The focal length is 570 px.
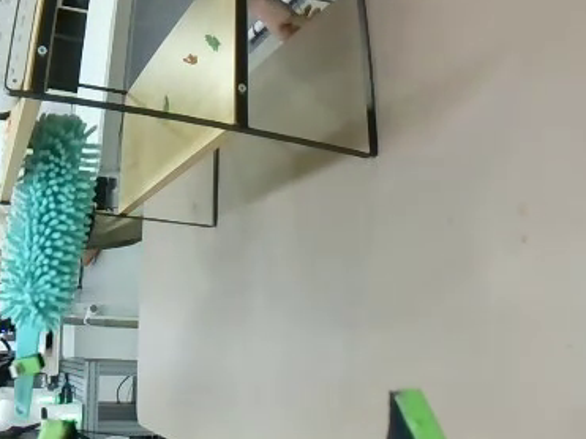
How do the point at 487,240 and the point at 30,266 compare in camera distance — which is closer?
the point at 487,240

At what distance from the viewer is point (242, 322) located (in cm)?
78.4

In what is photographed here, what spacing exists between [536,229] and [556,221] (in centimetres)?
1.9

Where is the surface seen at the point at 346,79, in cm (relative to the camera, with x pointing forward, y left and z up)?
(63.0, -6.3, 15.8)

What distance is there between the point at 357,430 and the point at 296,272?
8.39 inches

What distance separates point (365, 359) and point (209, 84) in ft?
1.032

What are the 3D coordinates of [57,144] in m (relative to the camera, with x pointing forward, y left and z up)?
(0.670, 0.296, 0.098)

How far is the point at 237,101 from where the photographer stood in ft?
1.626

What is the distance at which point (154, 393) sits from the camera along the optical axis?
3.543 feet

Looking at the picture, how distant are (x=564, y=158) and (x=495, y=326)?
13.8 centimetres

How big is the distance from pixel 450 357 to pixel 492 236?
0.348ft

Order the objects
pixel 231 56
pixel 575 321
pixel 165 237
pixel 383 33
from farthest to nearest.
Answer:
pixel 165 237 → pixel 383 33 → pixel 231 56 → pixel 575 321

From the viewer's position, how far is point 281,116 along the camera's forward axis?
2.464 feet

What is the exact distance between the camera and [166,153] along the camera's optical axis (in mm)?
651

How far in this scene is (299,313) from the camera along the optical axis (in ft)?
2.172

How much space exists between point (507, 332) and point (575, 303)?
65 millimetres

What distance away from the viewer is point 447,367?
1.497ft

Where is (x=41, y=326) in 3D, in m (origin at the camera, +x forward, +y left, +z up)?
(0.658, 0.316, -0.135)

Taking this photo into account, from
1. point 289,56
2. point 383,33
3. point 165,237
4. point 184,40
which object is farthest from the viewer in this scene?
point 165,237

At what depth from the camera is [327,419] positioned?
0.588 m

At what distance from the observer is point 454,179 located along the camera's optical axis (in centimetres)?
47.8

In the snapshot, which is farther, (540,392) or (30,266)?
(30,266)

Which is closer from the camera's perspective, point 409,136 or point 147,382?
point 409,136
